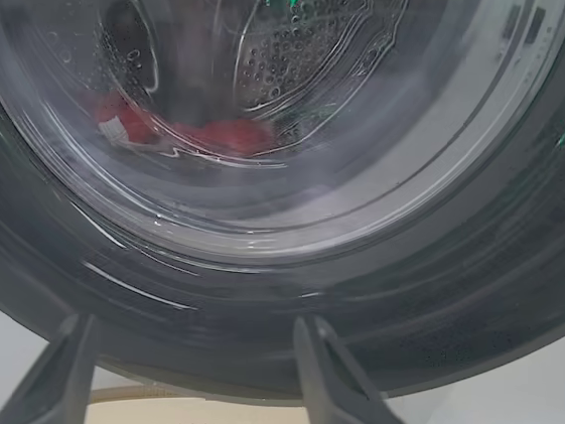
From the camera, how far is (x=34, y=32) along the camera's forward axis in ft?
1.000

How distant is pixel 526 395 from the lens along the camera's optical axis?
719mm

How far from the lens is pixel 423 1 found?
349 millimetres

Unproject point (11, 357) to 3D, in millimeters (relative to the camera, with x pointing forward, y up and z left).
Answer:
(377, -123, 230)

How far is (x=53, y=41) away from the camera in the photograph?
0.316m

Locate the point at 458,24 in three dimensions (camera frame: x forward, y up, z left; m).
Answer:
(0.339, 0.115, -0.108)

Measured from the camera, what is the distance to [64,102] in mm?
333

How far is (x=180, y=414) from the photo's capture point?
41.4 cm

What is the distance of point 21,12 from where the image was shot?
294 mm

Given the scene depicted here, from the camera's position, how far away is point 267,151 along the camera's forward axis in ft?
1.280

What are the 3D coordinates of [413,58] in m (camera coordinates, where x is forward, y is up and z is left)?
(0.363, 0.102, -0.087)

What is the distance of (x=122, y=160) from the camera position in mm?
345
